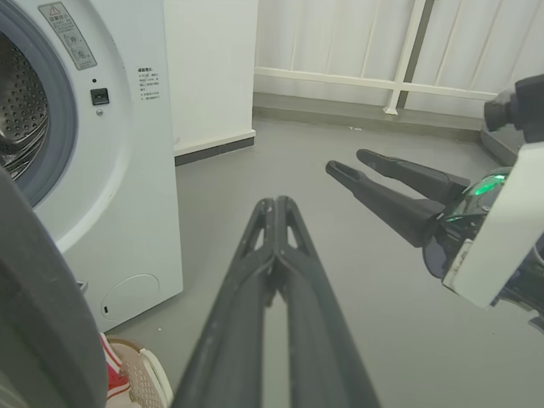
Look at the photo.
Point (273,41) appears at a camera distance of 1.78 m.
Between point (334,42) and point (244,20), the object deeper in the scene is point (334,42).
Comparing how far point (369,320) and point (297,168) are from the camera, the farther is point (297,168).
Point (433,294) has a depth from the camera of 0.82 m.
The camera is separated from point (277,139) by 1.49 m.
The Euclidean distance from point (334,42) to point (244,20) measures 0.75 m.
